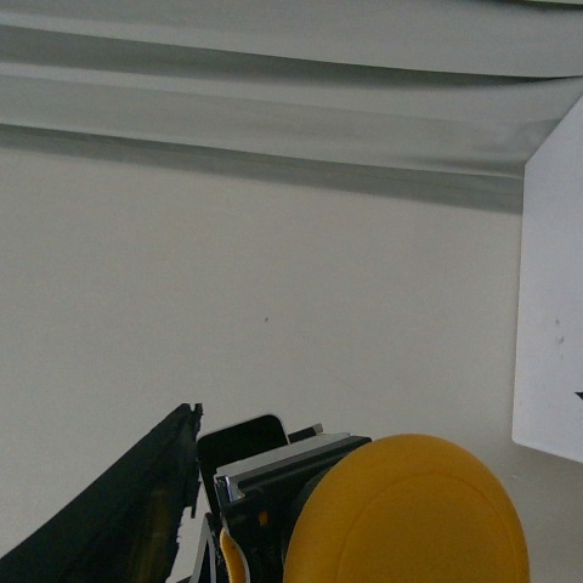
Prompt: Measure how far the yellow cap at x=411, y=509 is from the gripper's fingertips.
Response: Around 2.8 cm

